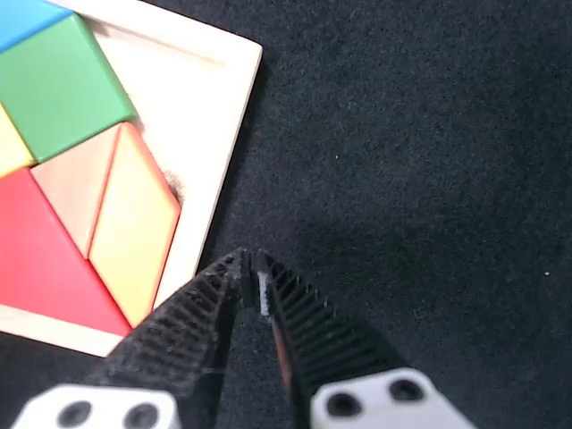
Please compute the straight-line distance between the orange parallelogram at (135, 223) and the spot at pixel (227, 313). No need to be exact. Spell it out.
Fifty-five millimetres.
Please compute the straight-line distance between the pale triangle at (75, 184) and the spot at pixel (256, 182). No need to be exact. Spell it out.
Sixty-two millimetres.
Please compute the straight-line distance between the spot at pixel (90, 99) and the spot at pixel (505, 107). No need to be exact. Spell it out.
One hundred fifty millimetres.
Please compute the straight-line distance between the spot at pixel (450, 319) and the spot at pixel (118, 352). No need to be exact. Spell it out.
One hundred twenty-nine millimetres.
Of the two, the orange parallelogram at (135, 223) and the spot at pixel (529, 279), which is closest to the camera?
The orange parallelogram at (135, 223).
Estimate how far from the lens the pale triangle at (75, 184) is. No need to be exact. Spell it out.
One hundred thirty-eight millimetres.
